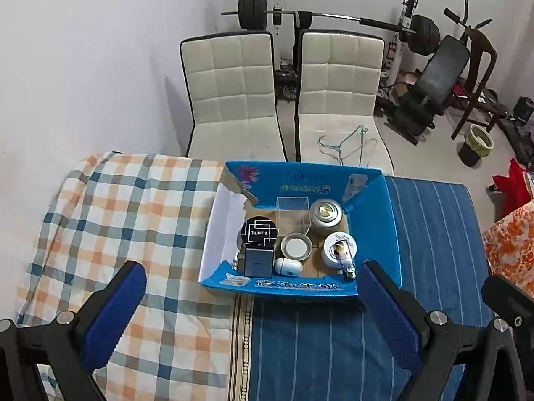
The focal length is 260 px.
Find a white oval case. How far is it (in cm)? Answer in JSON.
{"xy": [287, 266], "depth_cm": 43.0}
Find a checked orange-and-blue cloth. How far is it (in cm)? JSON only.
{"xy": [122, 221], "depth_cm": 53.9}
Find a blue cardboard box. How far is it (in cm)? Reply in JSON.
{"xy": [391, 221], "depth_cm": 39.1}
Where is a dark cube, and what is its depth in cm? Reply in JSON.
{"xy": [259, 263], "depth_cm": 43.3}
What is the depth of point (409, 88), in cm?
143.5
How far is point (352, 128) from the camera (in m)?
1.065
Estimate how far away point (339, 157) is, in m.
0.970
